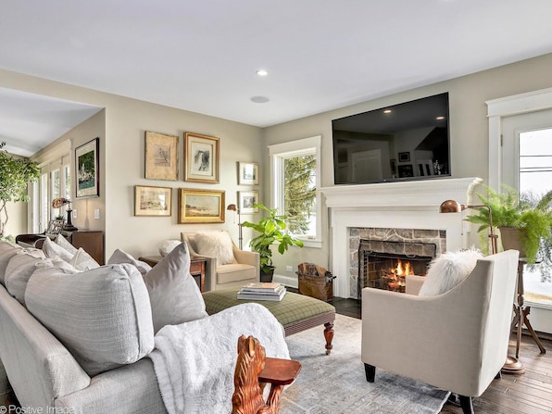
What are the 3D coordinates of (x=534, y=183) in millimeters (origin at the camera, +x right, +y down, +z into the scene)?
(2359, -211, 3178)

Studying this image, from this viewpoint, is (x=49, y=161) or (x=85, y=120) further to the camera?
(x=49, y=161)

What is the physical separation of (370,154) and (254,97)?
153 cm

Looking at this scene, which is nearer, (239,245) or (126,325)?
(126,325)

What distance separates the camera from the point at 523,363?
2.57 meters

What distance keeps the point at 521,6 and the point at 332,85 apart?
182 cm

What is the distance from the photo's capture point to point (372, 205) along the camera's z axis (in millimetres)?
4195

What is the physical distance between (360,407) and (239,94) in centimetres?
336

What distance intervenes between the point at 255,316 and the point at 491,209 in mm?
2075

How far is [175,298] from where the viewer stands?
149cm

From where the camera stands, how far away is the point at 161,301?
146cm

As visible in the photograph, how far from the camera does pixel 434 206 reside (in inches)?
145

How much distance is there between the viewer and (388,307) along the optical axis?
2.14 meters

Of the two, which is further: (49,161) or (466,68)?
(49,161)

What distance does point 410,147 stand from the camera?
12.4 ft

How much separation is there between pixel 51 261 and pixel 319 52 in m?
2.52

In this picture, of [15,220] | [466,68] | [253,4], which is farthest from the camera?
[15,220]

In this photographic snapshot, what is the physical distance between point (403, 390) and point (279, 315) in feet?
2.92

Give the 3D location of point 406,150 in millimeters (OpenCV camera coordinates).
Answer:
(1416, -615, 3822)

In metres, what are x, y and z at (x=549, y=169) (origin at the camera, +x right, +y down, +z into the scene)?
(2.43, -0.34, 3.09)

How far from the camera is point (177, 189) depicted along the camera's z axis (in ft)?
15.3

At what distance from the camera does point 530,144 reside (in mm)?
3206

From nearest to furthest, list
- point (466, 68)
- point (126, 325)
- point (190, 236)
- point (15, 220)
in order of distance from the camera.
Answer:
point (126, 325) < point (466, 68) < point (190, 236) < point (15, 220)
